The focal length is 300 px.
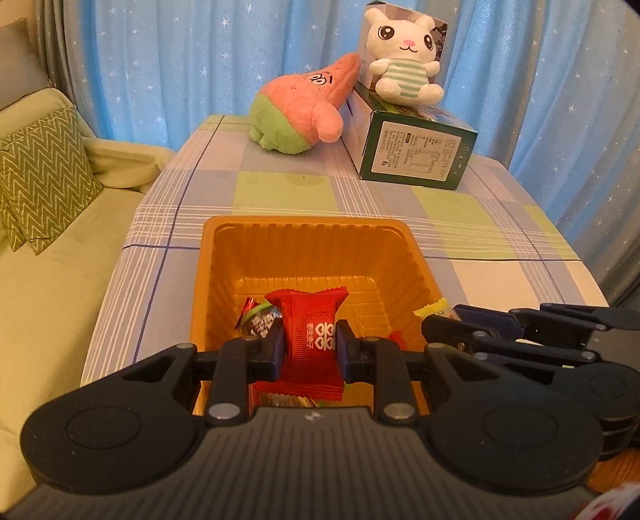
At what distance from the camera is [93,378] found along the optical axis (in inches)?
8.11

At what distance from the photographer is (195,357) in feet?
0.298

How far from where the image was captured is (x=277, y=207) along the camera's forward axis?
0.410 m

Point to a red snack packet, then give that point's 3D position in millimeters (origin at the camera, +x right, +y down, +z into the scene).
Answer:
[310, 324], at (-1, 34, 142)

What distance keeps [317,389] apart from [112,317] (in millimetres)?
240

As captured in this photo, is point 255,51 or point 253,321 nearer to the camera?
point 253,321

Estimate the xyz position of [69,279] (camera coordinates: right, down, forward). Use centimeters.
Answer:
(-68.3, 7.3, 63.4)

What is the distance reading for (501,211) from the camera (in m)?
0.506

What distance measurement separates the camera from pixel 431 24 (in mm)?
385

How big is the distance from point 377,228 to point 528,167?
826 mm

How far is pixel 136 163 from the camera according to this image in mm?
868

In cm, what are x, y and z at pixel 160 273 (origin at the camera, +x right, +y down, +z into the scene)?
(-17.1, 2.2, 30.4)

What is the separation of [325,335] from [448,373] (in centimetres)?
7.2

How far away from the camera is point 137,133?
97.3cm

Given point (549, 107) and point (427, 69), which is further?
point (549, 107)

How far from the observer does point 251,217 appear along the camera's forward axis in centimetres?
29.1

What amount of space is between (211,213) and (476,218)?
434mm

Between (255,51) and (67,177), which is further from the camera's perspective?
(67,177)
